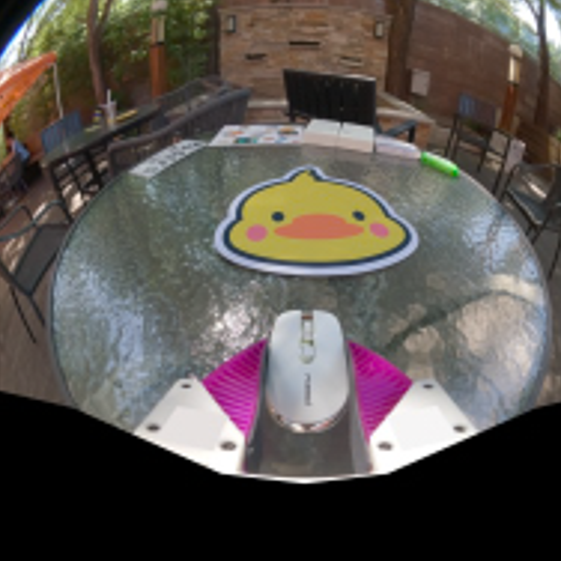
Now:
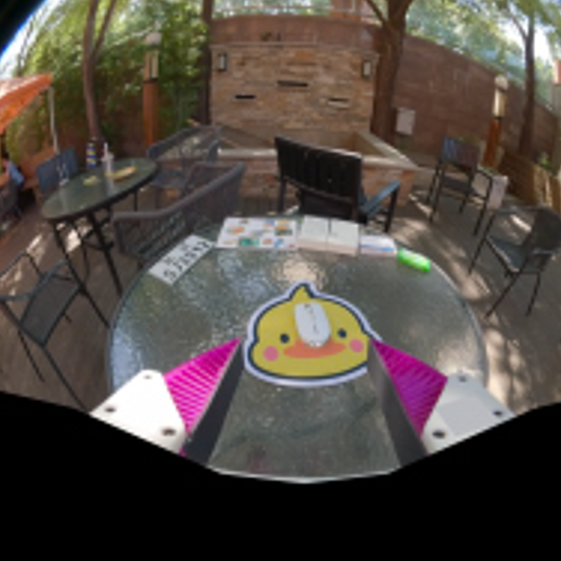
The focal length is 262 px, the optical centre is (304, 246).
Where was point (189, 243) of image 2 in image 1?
[179, 145]
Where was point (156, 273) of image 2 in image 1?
[137, 171]
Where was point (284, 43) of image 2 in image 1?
[294, 4]
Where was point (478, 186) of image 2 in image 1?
[496, 145]
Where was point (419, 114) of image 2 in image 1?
[434, 77]
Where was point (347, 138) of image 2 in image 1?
hidden
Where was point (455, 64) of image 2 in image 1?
[469, 31]
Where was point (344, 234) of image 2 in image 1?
[357, 133]
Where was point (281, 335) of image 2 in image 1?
[274, 213]
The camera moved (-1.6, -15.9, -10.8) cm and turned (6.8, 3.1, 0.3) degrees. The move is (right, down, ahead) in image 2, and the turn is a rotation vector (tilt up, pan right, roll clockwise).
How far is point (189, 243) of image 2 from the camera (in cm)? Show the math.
Match in image 1: (179, 145)
Lens distortion: too large to triangulate
Estimated depth ~ 63.7 cm
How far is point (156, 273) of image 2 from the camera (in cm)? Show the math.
Match in image 1: (137, 171)
Lens distortion: too large to triangulate
Estimated depth ~ 53.5 cm
